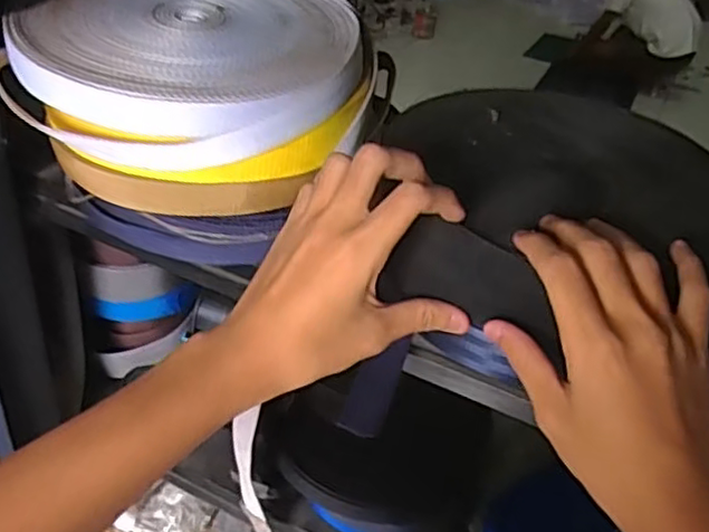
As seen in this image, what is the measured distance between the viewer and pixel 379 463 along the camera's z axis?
59.1 cm

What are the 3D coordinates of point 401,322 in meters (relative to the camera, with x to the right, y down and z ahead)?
(0.025, 0.030, 0.373)

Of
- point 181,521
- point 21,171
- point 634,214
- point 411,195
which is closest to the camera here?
point 411,195

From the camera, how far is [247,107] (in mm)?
422

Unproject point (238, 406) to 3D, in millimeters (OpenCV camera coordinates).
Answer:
(-55, 66, 333)

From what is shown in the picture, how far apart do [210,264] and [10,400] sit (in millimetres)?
232

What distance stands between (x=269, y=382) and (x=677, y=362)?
0.186 m

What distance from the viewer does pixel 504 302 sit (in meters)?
0.375

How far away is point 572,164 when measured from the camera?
0.448 m

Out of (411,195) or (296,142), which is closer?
(411,195)

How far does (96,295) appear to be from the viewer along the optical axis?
67.1 cm

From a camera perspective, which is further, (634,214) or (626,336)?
(634,214)

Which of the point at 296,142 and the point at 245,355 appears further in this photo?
the point at 296,142

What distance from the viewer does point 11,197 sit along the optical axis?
0.532m

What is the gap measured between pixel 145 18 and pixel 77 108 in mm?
93

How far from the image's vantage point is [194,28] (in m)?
0.485

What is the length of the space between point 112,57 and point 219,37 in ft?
0.250

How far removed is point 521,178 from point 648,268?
11.1 cm

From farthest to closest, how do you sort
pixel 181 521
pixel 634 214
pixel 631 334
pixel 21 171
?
1. pixel 181 521
2. pixel 21 171
3. pixel 634 214
4. pixel 631 334

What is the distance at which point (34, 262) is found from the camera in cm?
57.6

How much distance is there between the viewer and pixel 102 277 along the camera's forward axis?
26.11 inches

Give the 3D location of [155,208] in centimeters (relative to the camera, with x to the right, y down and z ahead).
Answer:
(-13.6, -3.9, 48.0)

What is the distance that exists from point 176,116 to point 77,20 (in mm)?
120
